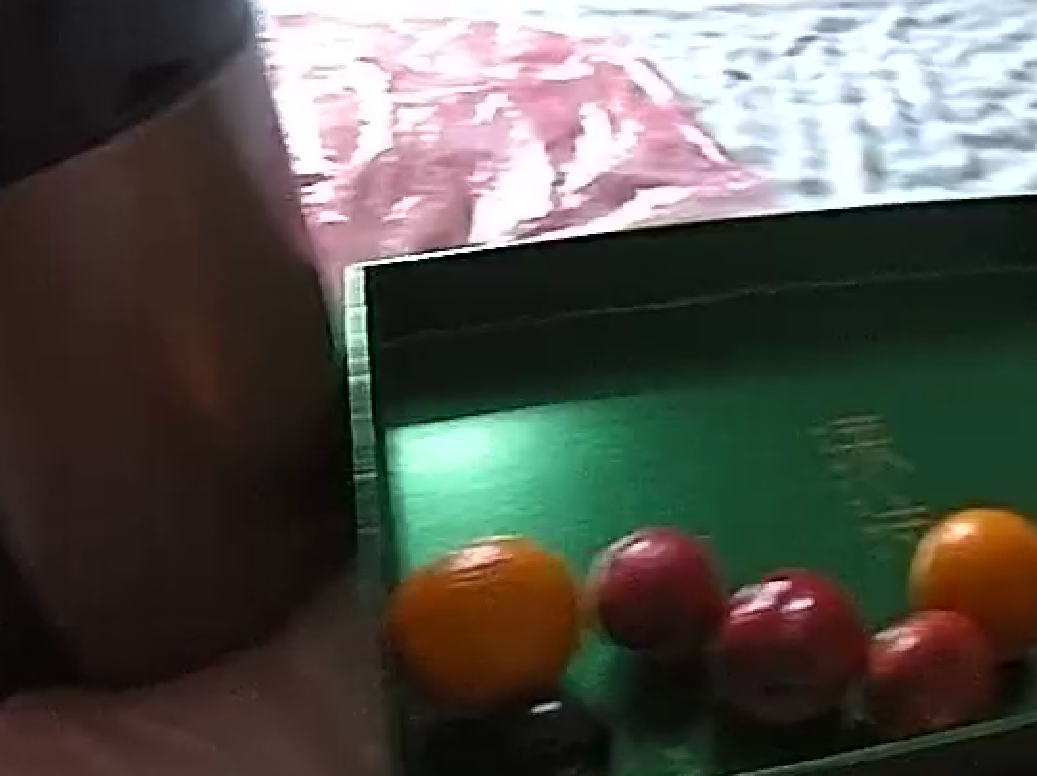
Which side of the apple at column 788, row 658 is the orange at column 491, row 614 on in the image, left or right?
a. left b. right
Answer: a
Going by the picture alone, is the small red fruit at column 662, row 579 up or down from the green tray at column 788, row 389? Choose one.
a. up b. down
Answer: b
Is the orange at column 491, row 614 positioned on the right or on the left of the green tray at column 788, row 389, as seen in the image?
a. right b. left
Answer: b
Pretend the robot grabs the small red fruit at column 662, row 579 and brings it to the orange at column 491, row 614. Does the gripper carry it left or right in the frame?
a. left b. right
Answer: a
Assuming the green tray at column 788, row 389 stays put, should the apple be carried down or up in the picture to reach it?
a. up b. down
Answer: a
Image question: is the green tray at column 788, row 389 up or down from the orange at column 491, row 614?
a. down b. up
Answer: b
